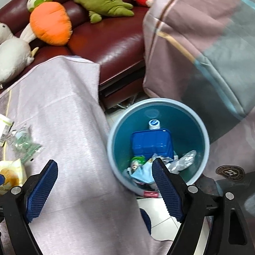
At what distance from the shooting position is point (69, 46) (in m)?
0.627

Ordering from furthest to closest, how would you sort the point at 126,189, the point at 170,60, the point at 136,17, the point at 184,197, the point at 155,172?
the point at 136,17, the point at 170,60, the point at 126,189, the point at 155,172, the point at 184,197

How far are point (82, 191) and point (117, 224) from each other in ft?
0.274

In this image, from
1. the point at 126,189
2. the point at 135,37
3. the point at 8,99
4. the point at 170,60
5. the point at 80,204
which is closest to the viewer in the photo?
the point at 80,204

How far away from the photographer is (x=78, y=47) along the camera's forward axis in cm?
58.5

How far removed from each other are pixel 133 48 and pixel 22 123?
493mm

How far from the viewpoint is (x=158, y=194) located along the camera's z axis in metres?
0.255

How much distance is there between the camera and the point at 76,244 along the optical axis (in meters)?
0.176

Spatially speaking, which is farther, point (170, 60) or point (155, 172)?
point (170, 60)

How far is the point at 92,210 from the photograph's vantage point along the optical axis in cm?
20.5

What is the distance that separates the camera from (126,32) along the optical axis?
0.539 metres

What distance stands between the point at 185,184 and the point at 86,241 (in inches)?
8.24

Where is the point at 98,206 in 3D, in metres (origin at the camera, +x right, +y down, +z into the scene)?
(-0.043, 0.132, 0.208)

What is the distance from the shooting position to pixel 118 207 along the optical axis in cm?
21.5

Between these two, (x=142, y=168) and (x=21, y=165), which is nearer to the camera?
(x=21, y=165)

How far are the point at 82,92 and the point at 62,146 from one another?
166 millimetres

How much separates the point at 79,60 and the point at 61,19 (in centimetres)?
40.9

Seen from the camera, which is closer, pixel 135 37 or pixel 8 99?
pixel 8 99

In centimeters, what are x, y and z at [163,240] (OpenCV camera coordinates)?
(19.8, 53.4, 51.2)

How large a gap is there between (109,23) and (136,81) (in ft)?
1.147

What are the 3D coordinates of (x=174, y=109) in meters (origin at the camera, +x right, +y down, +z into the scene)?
(0.122, -0.045, 0.349)

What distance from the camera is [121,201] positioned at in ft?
0.750

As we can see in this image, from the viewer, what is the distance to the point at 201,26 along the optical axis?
0.712 ft
